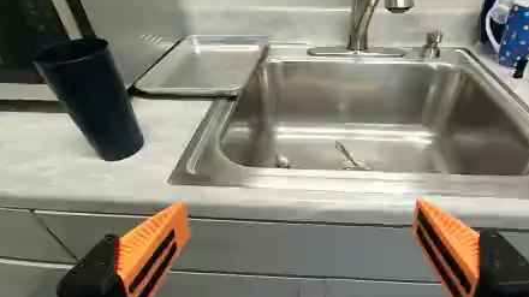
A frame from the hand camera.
Which direction, left or right, must x grow across the image so that the faucet gets a larger x than the dark blue cup? right
If the camera panned right, would the steel sink seen at (384, 118)'s distance from the centre of the view grow? no
In the camera's image, would moving the faucet straight to the left head it toward the dark blue cup? yes
If this photo were rotated 180 degrees, would the dotted mug end up right of centre? no
Which half of the photo could be discarded by mistake without losing the dotted mug, right or left? left
To bring the camera into contact with one of the dark blue cup or the dotted mug, which needs less travel? the dark blue cup
